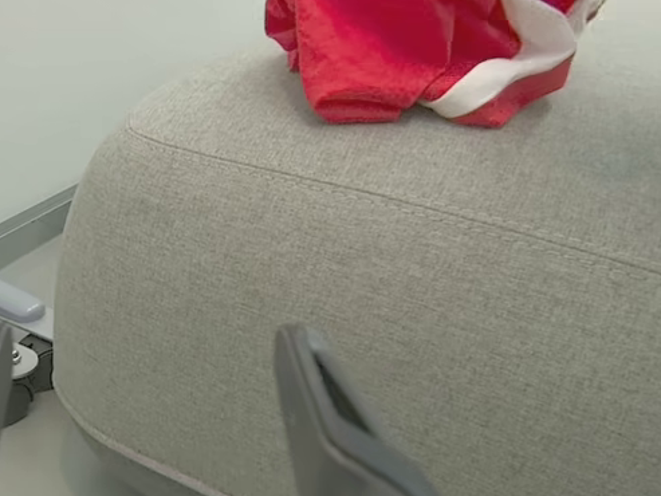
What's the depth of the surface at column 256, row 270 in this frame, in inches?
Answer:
~13.6 inches
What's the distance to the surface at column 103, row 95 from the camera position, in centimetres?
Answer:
~86.1 centimetres
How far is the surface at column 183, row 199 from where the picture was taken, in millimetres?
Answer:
~357 millimetres
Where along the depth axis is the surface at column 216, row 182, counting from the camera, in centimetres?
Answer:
~35.5 centimetres
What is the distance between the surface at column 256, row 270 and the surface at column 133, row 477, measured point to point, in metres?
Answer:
~0.209 metres
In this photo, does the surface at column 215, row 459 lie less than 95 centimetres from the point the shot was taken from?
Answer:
yes
